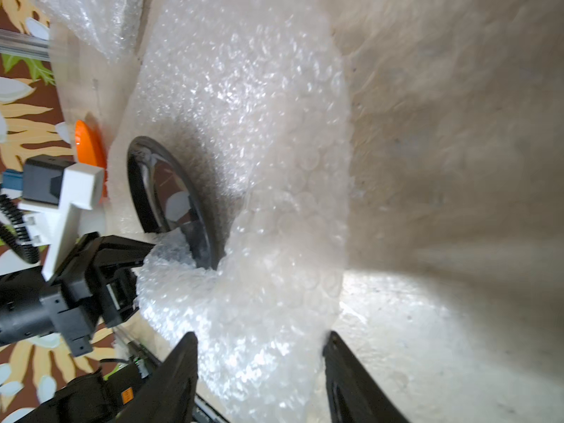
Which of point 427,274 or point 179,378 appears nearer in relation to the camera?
point 179,378

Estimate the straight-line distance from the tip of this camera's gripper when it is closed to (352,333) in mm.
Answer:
70

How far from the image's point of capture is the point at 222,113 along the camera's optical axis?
16.7 cm

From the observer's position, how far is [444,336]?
0.113 meters

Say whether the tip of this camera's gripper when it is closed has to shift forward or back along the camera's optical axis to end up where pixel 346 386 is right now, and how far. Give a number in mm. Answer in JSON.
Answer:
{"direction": "back", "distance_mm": 20}

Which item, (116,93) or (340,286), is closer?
(340,286)

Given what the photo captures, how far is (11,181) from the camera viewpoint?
0.533ft

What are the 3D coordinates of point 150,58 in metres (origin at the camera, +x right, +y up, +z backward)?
(-0.133, 0.144, -0.225)

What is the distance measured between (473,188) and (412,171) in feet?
0.068

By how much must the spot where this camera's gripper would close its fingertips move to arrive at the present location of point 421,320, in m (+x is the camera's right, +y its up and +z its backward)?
(0.073, 0.003, -0.023)

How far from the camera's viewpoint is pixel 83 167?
183mm

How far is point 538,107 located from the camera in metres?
0.083

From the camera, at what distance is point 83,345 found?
180 millimetres

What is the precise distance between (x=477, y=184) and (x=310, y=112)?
77 millimetres

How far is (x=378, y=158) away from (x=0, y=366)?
875mm

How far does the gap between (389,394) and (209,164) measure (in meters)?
0.182

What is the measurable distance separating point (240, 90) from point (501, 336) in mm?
172

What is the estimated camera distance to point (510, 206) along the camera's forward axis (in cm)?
9.2

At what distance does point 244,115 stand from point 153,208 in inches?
6.98

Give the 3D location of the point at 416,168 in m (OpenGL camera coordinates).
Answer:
(0.056, 0.017, -0.106)

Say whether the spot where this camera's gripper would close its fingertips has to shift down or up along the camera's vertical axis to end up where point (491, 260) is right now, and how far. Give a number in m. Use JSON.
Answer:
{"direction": "up", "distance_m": 0.033}

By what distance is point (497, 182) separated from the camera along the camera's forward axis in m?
0.092

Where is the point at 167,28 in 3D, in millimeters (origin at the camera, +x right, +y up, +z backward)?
(-101, 149, -197)

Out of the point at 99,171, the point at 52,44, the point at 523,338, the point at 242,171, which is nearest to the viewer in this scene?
the point at 523,338

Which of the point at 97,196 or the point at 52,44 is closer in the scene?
the point at 97,196

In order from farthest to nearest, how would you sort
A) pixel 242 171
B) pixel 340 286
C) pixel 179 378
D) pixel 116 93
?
pixel 116 93 → pixel 242 171 → pixel 340 286 → pixel 179 378

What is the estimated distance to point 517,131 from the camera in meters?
0.087
